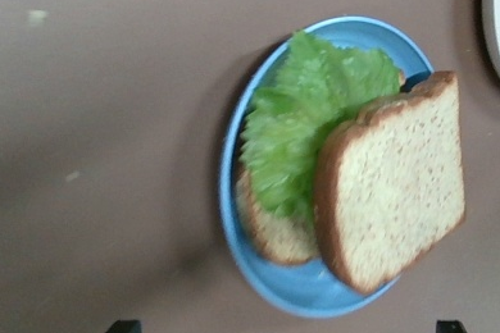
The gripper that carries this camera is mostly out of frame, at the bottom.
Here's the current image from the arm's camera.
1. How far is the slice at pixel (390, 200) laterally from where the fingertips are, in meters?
0.052 meters to the right
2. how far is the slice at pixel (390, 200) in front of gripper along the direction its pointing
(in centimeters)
around 14.4 centimeters
